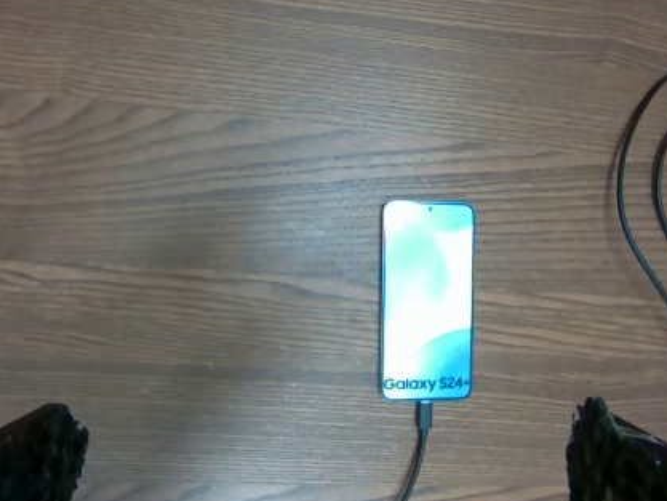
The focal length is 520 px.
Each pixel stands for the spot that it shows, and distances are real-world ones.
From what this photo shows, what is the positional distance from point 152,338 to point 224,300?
0.061m

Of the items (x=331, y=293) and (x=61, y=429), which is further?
(x=331, y=293)

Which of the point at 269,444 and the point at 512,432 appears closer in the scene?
the point at 269,444

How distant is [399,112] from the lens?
1.376 ft

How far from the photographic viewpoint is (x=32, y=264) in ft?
1.247

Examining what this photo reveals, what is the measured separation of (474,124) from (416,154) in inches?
2.20

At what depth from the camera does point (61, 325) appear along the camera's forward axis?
0.383 m

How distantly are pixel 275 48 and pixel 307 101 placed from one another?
0.048 meters

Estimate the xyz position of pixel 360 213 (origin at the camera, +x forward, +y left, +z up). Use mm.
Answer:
(415, -22, 29)

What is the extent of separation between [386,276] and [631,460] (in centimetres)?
33.2

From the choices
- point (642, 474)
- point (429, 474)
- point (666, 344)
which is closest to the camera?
point (642, 474)

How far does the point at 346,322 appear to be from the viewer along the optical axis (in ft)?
1.357

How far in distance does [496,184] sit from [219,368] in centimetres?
26.8

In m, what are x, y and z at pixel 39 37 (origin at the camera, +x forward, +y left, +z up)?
(0.380, 0.218, 0.157)

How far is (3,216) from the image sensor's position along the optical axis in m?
0.377

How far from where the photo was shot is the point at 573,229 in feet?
1.450

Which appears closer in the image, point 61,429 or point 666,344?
point 61,429

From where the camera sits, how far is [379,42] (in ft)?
1.368

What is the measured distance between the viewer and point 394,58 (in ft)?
1.374

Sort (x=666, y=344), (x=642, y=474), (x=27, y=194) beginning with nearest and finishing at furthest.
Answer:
(x=642, y=474)
(x=27, y=194)
(x=666, y=344)

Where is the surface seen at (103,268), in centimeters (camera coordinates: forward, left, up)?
(38.7, 17.2, -1.3)

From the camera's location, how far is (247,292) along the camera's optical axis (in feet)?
1.320

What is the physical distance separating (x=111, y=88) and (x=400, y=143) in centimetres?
22.6
